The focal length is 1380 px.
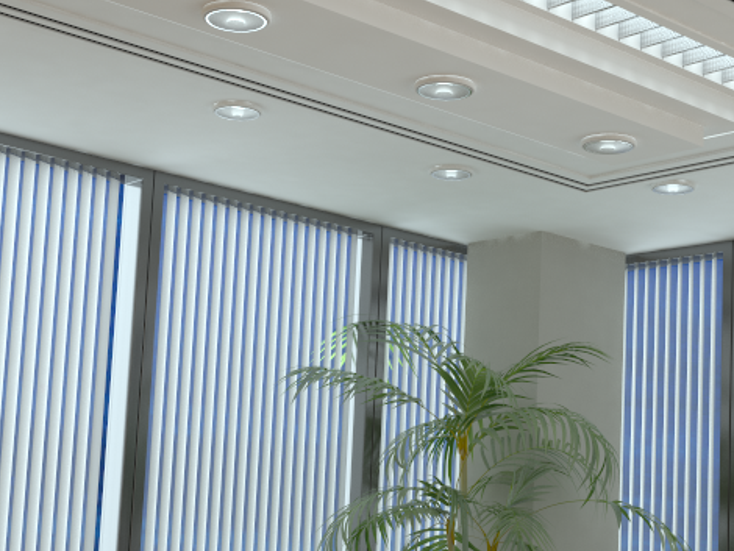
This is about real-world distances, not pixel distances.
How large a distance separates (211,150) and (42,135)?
0.81 m

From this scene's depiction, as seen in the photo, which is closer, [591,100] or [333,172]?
[591,100]

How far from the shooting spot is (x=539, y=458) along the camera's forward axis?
26.2 ft

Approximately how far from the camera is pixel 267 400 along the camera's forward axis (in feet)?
25.1

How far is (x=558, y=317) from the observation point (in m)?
8.22

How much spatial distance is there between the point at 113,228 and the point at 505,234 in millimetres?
2483

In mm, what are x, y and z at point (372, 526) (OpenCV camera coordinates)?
(28, 1334, 7237)

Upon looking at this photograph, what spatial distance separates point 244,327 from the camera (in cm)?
765

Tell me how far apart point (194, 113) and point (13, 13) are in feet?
4.24

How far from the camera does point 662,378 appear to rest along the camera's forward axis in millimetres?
8595

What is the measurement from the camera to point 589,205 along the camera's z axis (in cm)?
753

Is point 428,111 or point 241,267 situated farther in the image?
point 241,267

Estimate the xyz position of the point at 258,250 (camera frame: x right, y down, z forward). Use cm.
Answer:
(-61, -14, 777)

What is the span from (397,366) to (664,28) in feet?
12.0

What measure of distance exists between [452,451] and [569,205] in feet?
5.30

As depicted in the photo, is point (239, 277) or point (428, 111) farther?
point (239, 277)

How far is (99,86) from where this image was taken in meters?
5.85

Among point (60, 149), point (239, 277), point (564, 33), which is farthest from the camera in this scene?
point (239, 277)

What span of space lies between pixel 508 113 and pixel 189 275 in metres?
2.57

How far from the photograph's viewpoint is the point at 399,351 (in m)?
8.42

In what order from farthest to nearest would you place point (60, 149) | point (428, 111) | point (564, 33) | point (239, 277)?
point (239, 277)
point (60, 149)
point (428, 111)
point (564, 33)

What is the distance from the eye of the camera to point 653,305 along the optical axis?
8.74 metres

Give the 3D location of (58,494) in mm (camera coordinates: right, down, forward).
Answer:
(-1535, 1088, 6751)
